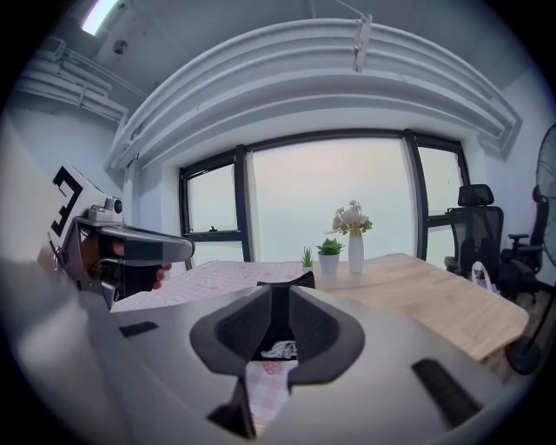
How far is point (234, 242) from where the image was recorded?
130.2cm

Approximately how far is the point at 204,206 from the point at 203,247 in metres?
0.488

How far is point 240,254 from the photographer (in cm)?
129.2

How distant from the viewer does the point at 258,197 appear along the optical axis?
128.1 cm

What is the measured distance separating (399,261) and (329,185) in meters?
0.804

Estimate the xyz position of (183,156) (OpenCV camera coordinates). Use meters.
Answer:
(-1.087, -0.731, 1.175)

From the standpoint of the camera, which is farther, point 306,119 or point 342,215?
point 306,119

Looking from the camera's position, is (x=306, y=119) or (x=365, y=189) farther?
(x=365, y=189)

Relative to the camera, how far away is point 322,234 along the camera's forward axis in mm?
1149

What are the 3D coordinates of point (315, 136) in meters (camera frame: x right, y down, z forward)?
(0.318, -0.798, 1.064)

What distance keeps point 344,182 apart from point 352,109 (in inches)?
23.52

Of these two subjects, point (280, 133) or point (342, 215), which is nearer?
point (342, 215)

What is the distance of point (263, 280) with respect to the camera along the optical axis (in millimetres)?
586

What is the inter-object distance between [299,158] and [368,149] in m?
0.677

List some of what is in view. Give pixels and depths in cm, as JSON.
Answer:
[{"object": "bag", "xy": [306, 280], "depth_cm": 46.7}]

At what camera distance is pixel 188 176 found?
1.421 meters

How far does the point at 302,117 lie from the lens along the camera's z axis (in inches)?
33.93

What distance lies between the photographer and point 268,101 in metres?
0.842
